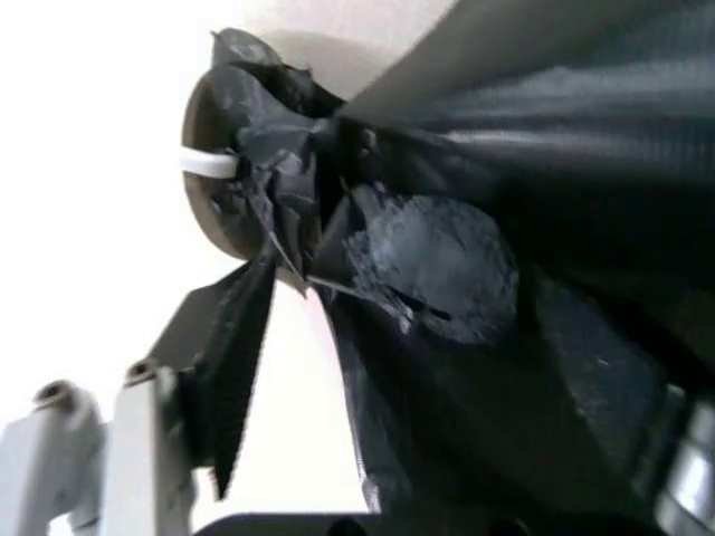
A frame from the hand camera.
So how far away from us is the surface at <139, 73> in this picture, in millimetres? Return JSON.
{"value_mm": 167}
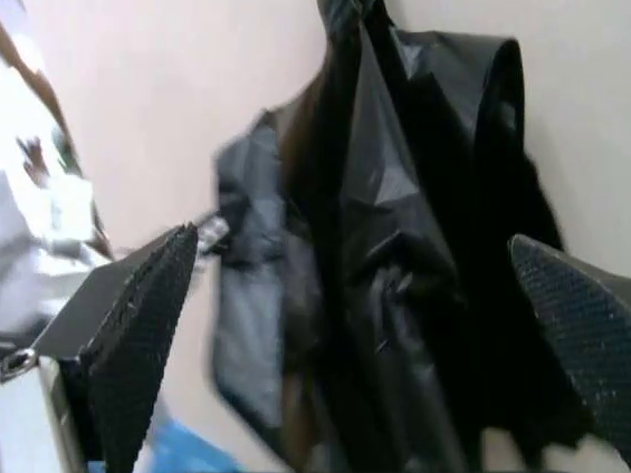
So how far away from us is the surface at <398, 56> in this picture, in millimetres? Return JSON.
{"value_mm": 307}
